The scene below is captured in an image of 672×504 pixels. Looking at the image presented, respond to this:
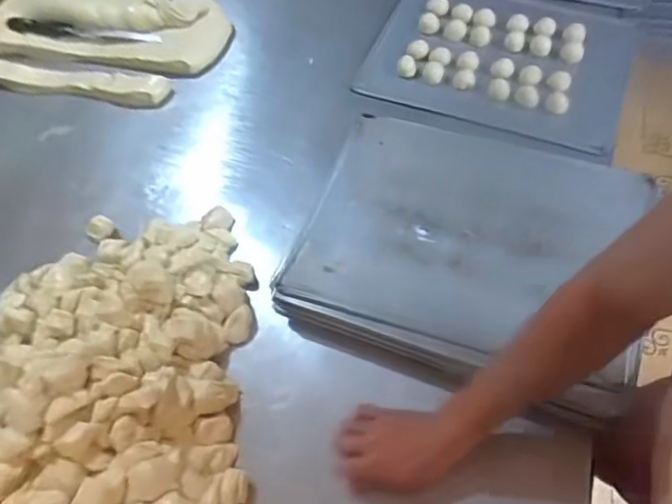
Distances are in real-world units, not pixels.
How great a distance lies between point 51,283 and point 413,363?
48.3cm

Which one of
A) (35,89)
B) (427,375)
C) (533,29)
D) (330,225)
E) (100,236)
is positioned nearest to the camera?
(427,375)

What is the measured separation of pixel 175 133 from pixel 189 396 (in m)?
0.492

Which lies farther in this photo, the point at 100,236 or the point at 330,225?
the point at 100,236

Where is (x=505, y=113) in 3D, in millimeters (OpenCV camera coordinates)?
(285, -231, 856)

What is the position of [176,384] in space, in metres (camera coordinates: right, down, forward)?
(-0.186, 0.157, 0.625)

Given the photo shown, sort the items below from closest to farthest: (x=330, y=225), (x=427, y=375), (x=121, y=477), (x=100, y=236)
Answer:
1. (x=121, y=477)
2. (x=427, y=375)
3. (x=330, y=225)
4. (x=100, y=236)

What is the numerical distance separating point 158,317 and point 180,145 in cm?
35.2

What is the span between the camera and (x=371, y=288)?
67.2cm

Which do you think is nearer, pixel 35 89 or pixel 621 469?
pixel 621 469

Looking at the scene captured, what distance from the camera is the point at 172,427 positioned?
2.033 ft

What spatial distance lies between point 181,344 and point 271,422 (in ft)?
0.496

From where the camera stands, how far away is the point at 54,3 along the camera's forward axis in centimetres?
110.8

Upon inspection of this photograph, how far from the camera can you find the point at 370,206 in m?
0.742

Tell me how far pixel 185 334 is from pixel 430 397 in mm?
321

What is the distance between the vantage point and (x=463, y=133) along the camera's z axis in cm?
80.8

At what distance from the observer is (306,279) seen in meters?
0.690

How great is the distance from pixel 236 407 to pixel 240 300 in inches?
5.75

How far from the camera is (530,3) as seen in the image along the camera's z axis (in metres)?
0.981

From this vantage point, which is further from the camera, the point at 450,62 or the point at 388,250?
the point at 450,62

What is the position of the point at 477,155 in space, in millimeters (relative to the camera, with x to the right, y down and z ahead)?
(214, -144, 772)

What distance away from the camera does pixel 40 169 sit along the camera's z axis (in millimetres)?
953

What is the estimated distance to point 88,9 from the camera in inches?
43.61
